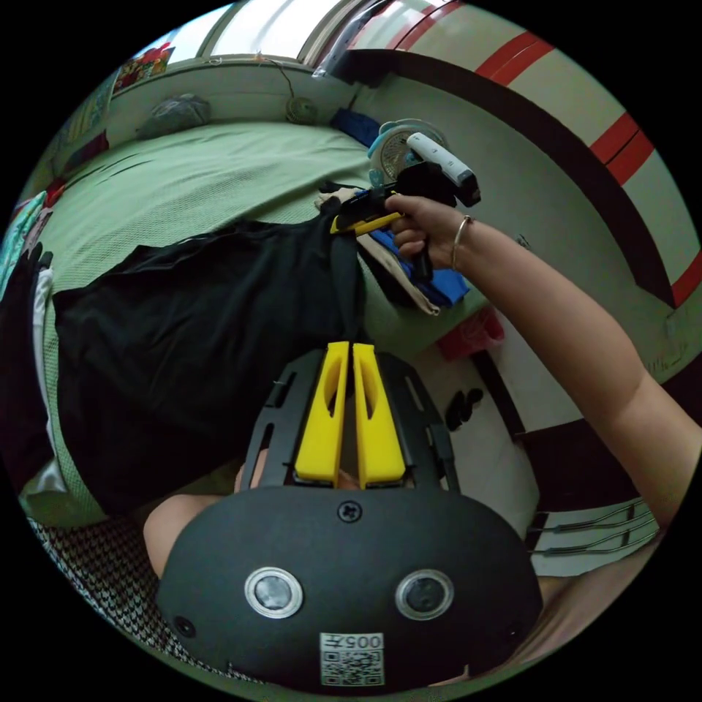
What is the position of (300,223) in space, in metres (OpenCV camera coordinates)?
(-0.108, -0.270, 0.363)

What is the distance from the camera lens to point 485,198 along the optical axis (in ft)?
2.513

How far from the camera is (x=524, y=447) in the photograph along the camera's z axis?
127.3 cm

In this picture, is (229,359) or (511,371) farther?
(511,371)

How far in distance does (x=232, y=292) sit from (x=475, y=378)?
1.422 metres

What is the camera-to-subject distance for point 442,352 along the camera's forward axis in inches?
44.67

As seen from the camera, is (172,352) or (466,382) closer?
(172,352)

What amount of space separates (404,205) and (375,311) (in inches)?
7.26

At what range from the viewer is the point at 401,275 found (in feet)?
1.214

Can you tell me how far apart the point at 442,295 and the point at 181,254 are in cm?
45.9

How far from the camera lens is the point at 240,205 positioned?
1.093 feet

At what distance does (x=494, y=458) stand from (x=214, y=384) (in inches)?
61.84

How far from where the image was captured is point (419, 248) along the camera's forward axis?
0.789 feet

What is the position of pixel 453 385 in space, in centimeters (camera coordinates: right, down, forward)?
(58.8, 17.6, 112.0)

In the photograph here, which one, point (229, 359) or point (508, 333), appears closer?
point (229, 359)

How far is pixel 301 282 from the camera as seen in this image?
316 mm

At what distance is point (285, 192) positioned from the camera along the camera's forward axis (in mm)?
364

